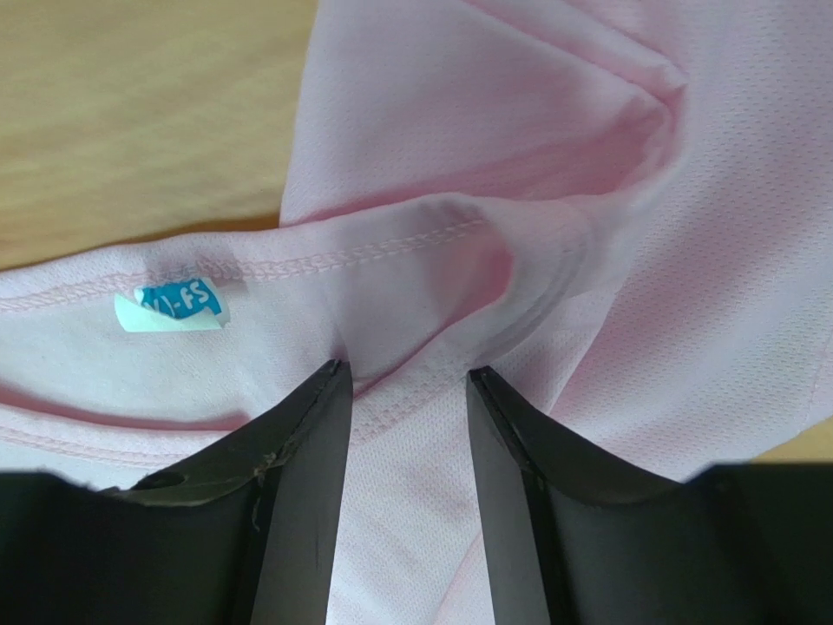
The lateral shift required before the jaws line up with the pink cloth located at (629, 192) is 47 mm right.
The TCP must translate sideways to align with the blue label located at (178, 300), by 59 mm left.
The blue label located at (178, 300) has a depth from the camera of 143 mm.
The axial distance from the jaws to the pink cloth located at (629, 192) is 13 mm.
